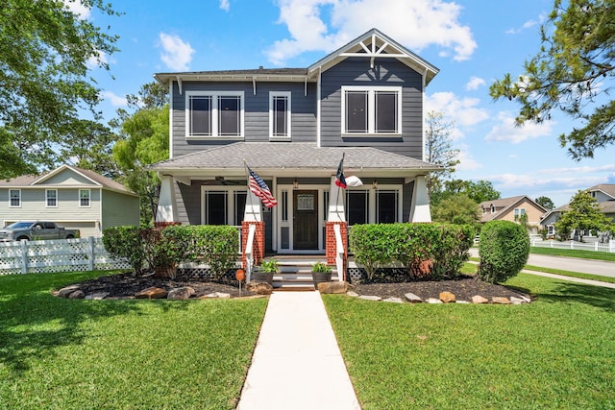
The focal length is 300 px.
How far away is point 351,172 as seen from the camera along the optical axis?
9336 millimetres

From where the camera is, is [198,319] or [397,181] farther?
[397,181]

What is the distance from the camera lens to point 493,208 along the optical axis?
159 feet

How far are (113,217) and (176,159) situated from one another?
1845 centimetres

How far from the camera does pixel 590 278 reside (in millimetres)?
10648

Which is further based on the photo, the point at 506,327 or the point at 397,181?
the point at 397,181

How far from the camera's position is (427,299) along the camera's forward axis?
685 cm

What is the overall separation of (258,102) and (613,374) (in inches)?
436

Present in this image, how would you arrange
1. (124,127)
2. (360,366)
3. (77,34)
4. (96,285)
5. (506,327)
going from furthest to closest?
(124,127)
(77,34)
(96,285)
(506,327)
(360,366)

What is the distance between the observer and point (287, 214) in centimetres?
1068

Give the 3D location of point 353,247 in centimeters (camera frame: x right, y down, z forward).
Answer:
(122, 113, 812)

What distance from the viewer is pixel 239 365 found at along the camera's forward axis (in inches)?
150

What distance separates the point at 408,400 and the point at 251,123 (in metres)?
10.1

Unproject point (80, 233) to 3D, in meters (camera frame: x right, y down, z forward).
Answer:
(-16.89, 2.14, 22.52)

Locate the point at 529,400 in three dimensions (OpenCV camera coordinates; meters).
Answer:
(2.26, 1.99, 3.08)

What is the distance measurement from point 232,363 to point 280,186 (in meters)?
7.32

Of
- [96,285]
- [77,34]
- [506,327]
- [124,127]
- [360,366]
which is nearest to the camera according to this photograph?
[360,366]

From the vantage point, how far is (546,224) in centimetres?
4084

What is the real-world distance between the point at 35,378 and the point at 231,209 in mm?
7708

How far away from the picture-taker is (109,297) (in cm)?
684

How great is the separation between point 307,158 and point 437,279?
510 centimetres

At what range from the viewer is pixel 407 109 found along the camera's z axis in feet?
36.3

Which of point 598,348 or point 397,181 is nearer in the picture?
point 598,348
